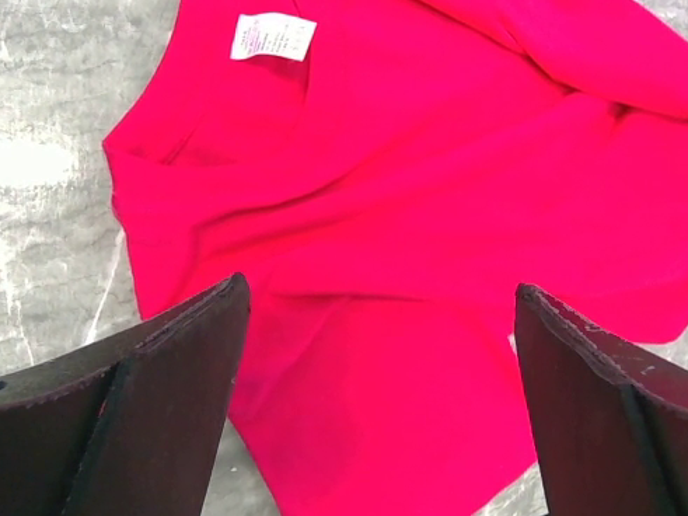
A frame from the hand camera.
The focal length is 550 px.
**Would the part of the cloth near (489, 125) survive a crop that discards the left half of the image?**
yes

**To find the cloth near (489, 125) in a copy of this photo flipped top-to-bottom, should you look on the left or right?**
right

